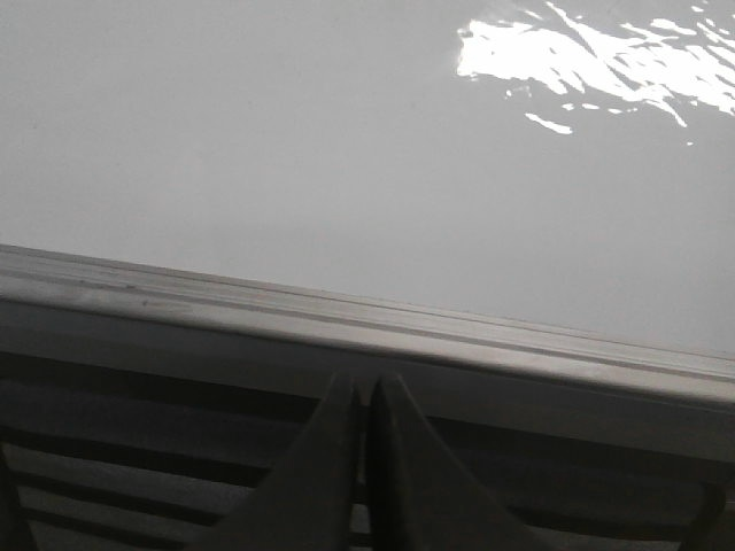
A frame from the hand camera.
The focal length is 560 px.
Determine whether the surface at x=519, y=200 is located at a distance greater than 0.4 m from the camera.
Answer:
No.
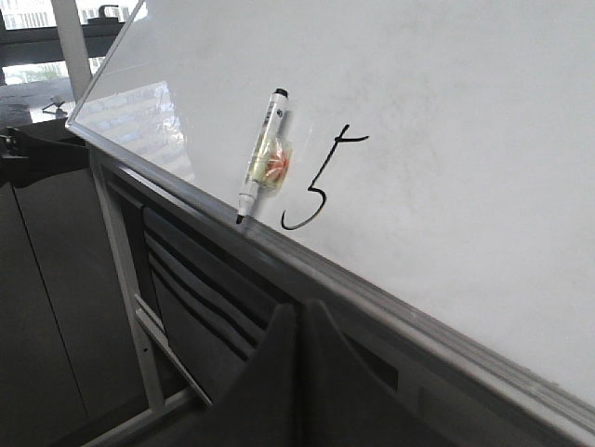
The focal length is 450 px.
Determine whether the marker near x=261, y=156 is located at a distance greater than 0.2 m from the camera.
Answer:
Yes.
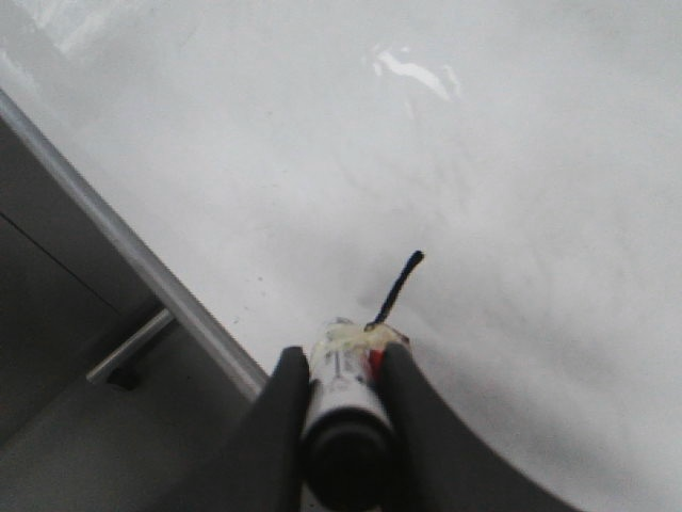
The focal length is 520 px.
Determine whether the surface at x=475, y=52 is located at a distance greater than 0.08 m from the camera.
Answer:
Yes.
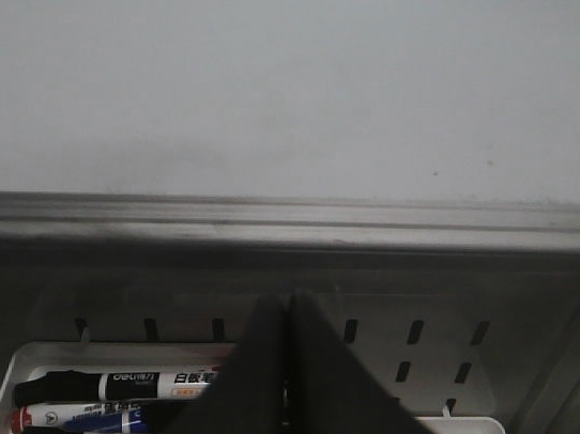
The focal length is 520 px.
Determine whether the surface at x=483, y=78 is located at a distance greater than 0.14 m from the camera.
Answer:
Yes.
